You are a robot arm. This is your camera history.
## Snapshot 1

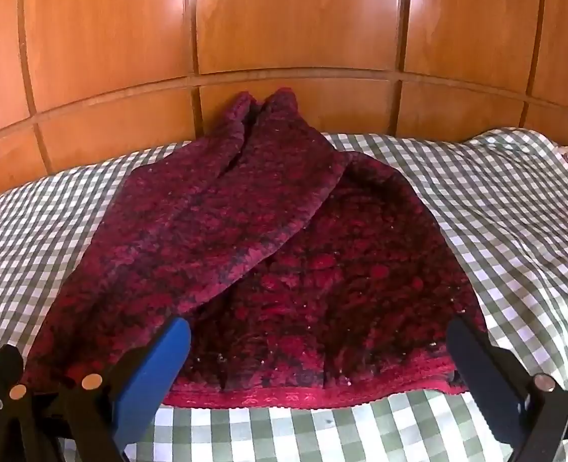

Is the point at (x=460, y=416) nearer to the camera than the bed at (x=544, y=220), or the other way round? point at (x=460, y=416)
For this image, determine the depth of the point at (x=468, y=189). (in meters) 0.429
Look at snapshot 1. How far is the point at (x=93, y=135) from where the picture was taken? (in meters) 0.505
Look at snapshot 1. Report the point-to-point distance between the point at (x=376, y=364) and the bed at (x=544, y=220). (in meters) 0.413
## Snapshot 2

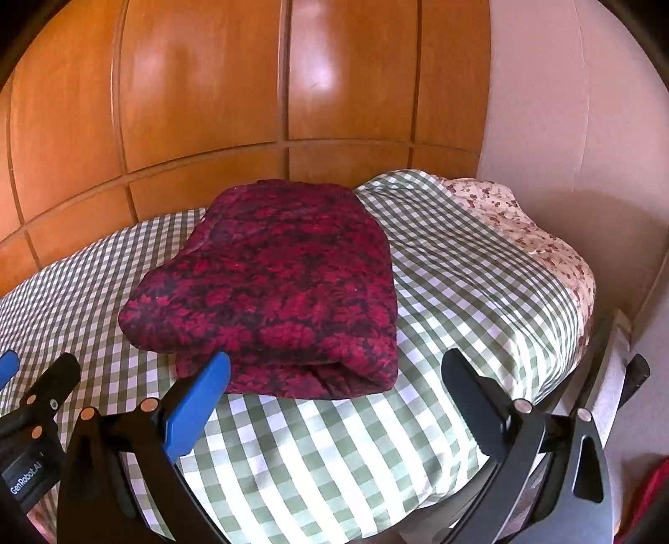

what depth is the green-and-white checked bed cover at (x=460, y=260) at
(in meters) 0.406
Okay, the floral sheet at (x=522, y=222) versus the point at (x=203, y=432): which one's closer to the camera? point at (x=203, y=432)
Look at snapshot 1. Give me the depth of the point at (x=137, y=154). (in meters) 0.536
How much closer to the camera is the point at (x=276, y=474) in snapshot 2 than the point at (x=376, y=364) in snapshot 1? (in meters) 0.038
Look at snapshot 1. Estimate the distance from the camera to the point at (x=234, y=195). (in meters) 0.354
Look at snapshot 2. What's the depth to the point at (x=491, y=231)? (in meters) 0.502
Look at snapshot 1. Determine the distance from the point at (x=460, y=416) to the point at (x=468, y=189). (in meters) 0.369
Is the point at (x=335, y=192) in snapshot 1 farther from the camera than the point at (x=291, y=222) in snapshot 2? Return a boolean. true
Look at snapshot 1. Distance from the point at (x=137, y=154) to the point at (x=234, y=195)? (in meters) 0.309
